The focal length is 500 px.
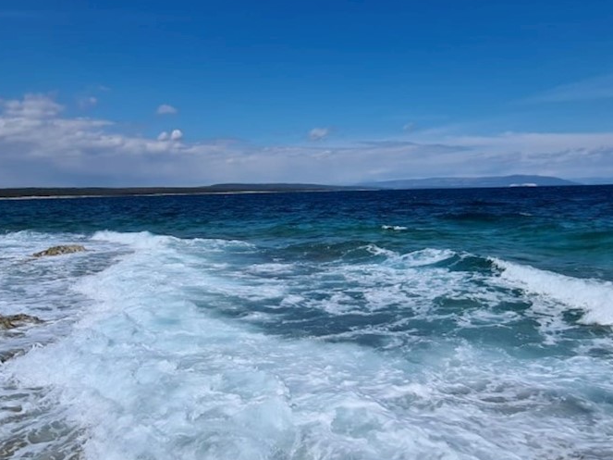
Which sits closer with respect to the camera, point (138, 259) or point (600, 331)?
point (600, 331)

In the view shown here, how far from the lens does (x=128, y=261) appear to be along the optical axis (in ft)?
57.0

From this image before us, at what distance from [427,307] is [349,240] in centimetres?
1209

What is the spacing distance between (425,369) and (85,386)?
480 cm

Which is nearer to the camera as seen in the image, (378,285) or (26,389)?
(26,389)

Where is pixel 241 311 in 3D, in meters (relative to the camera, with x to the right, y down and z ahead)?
(-1.42, 1.78, 10.76)

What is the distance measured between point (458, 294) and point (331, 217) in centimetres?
2569

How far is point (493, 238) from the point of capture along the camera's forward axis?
23468 millimetres

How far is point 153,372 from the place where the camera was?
696 centimetres

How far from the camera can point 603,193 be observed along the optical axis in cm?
6944

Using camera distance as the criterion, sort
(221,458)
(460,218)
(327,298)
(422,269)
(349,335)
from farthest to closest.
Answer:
(460,218)
(422,269)
(327,298)
(349,335)
(221,458)

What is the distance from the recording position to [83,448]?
4.97m

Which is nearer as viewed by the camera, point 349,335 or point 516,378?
point 516,378

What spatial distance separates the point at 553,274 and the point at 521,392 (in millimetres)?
8099

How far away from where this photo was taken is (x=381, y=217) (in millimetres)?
36542

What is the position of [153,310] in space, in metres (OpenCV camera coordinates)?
(-3.24, 1.72, 10.43)

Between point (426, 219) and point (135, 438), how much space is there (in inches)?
1203

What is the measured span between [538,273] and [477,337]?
219 inches

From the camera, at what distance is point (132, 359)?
293 inches

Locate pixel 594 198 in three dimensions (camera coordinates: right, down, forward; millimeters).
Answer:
(30454, -3208, 55726)

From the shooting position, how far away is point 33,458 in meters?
4.73

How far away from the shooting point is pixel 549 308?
11.2 metres

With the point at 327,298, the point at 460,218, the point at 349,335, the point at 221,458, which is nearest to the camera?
the point at 221,458
